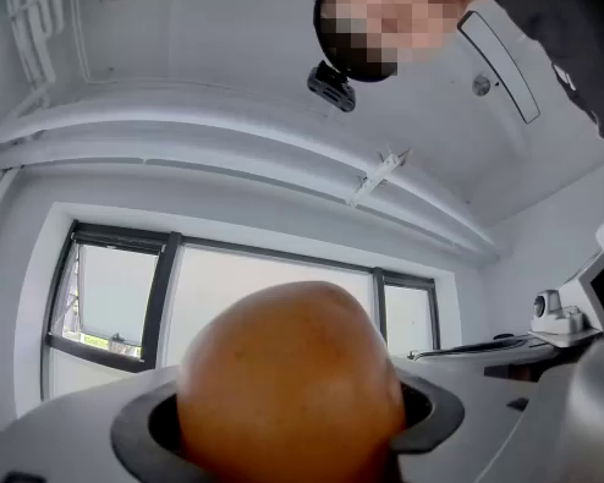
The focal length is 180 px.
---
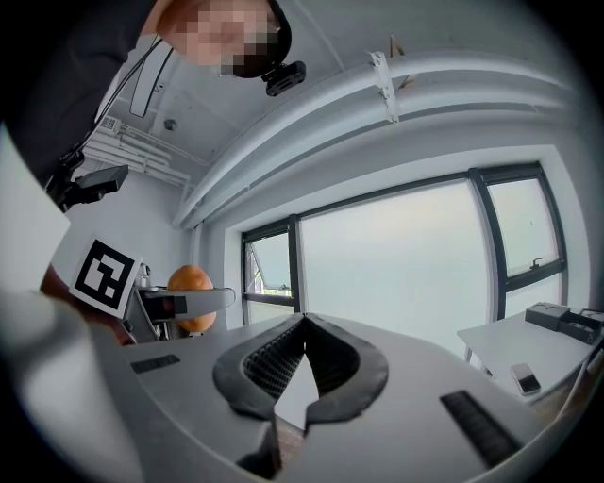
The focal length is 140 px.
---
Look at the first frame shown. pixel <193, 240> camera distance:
115.2 centimetres
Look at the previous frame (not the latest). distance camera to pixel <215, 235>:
112.9 centimetres
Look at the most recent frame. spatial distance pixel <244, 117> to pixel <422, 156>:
206.2 centimetres
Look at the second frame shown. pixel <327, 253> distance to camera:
128.8 centimetres
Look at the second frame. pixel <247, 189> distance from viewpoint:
132.1 centimetres
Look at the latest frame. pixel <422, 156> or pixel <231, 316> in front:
Pixel <422, 156>
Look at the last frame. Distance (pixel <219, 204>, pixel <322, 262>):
126.0 centimetres
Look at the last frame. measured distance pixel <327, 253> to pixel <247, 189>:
100.1 centimetres
